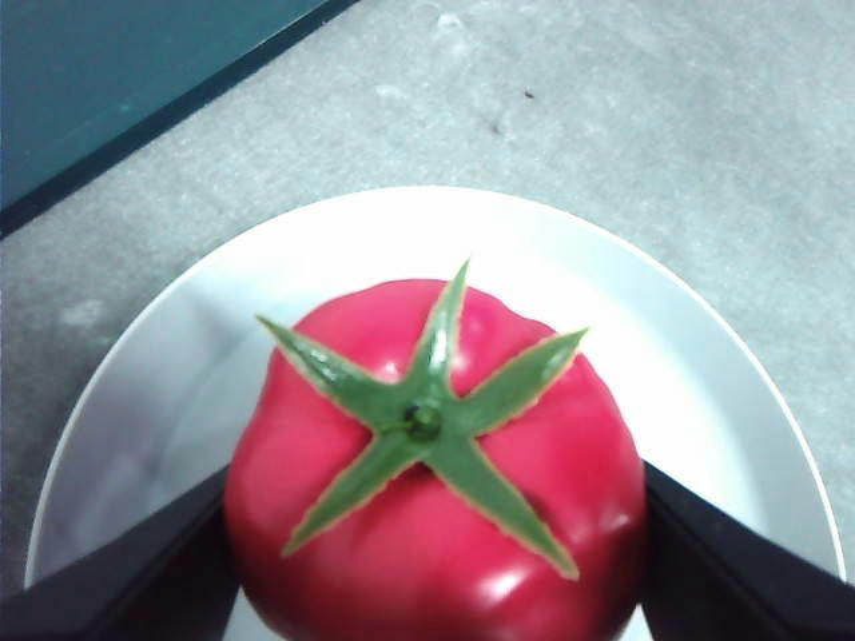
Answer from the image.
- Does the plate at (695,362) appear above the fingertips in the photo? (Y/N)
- Y.
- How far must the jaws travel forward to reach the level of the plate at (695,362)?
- The plate at (695,362) is 0.060 meters ahead.
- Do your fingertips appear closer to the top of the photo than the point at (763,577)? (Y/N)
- Y.
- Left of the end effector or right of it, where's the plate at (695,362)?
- For the plate at (695,362), it's right.
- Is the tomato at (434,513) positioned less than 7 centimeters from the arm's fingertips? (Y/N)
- Y
